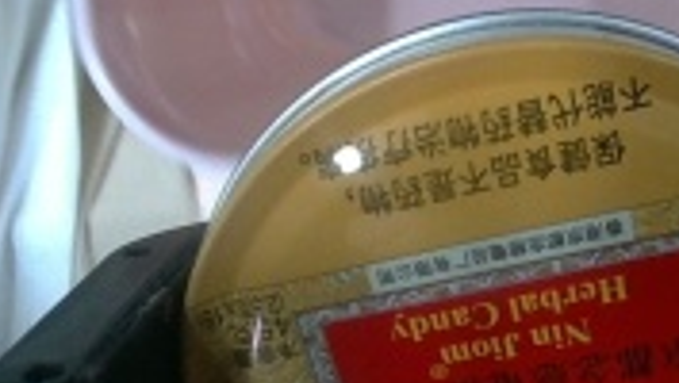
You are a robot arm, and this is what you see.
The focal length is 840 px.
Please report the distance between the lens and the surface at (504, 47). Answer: Roughly 2.8 inches.
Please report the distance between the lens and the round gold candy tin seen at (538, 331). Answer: Roughly 3.0 inches.
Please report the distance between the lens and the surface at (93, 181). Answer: Roughly 12.2 inches.
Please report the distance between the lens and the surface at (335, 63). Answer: Roughly 10.2 inches.
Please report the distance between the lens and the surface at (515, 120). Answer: Roughly 2.8 inches.
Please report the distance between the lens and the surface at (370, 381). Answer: Roughly 3.1 inches.
